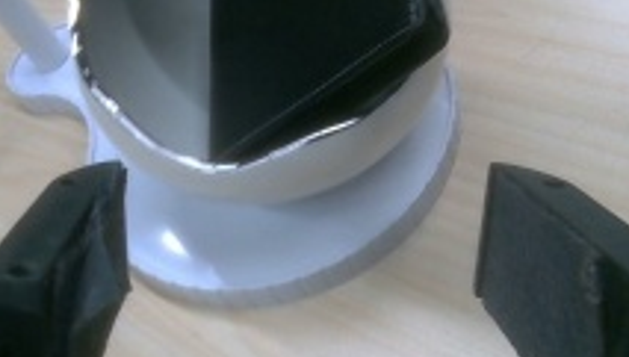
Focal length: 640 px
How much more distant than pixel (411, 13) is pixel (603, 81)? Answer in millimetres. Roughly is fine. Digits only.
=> 107
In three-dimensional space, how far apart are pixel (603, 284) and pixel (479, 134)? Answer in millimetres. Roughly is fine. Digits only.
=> 198
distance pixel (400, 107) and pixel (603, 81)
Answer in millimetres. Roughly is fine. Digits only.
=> 113
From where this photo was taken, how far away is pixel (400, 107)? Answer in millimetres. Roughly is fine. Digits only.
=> 204
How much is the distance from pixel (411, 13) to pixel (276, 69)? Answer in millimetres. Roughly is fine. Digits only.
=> 60
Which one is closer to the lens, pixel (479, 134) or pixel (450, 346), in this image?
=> pixel (450, 346)
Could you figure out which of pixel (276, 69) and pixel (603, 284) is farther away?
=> pixel (276, 69)
